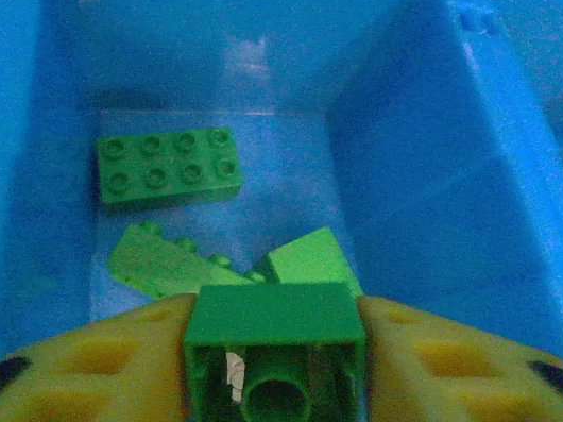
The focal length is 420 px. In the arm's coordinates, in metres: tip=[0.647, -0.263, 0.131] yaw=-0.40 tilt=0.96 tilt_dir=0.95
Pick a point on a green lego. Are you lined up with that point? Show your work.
Green lego: pixel (275, 314)
Where the gripper would land if lowered vertically: (275, 318)
Gap right in the image ≈ -0.004 m
Gap up in the image ≈ -0.001 m
Image right, in the arm's axes = (cos(yaw), sin(yaw)) = (cos(-0.40), sin(-0.40)) = (0.921, -0.389)
Image up, in the arm's axes = (-sin(yaw), cos(yaw)) = (0.389, 0.921)
Move = gap right * image right + gap up * image up = -0.004 * (0.921, -0.389) + (-0.001) * (0.389, 0.921) = (-0.004, 0.001) m
Target = tip + move = (0.647, -0.263) + (-0.004, 0.001) = (0.643, -0.262) m
Distance to move = sqrt((-0.004)^2 + 0.001^2) = 0.004 m
Lined up (within 0.02 m)? 0.004 < 0.02, so yes
